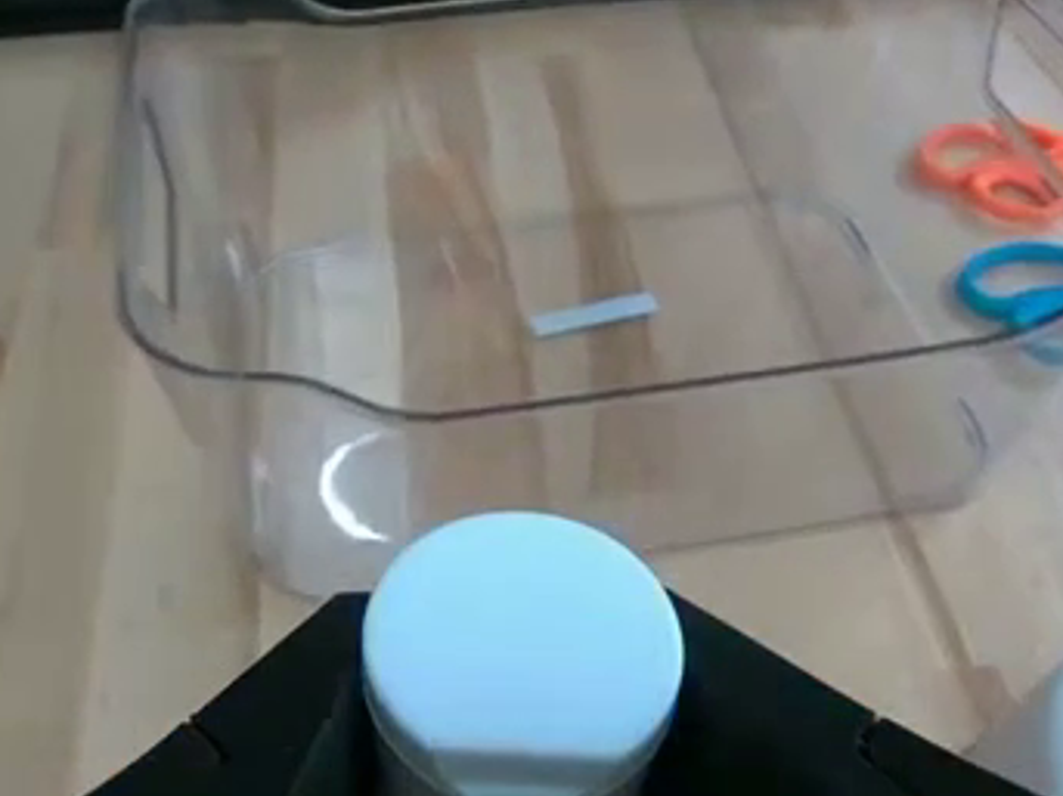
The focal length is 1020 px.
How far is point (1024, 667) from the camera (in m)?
0.27
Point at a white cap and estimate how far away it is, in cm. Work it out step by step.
Pixel: (525, 648)
Edge pixels: (364, 661), (680, 661)
Span in pixels = 680 − 364 = 316 px
Actual span ≈ 2.7 cm
Distance = focal length × actual span / span in pixels = 1020 × 2.7 / 316 = 8.7 cm
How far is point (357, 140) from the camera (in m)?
0.41
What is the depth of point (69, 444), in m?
0.32
